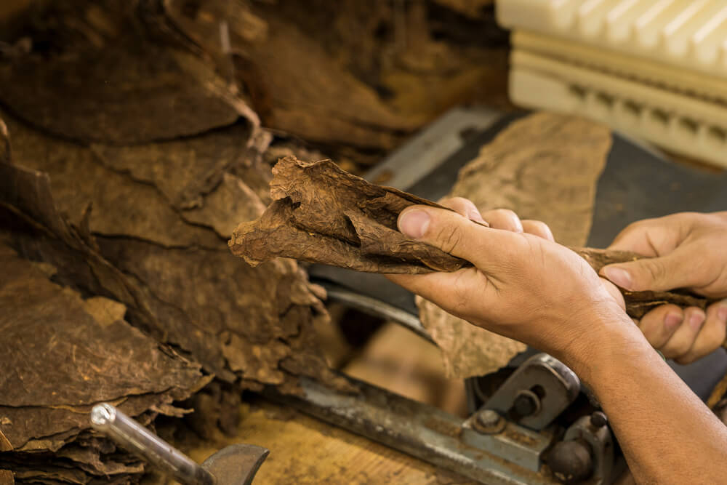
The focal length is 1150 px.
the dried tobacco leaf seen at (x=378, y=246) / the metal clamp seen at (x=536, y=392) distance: 16 cm
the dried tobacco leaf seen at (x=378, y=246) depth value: 67 cm
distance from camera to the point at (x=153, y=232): 84 cm
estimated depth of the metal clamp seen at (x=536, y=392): 75 cm
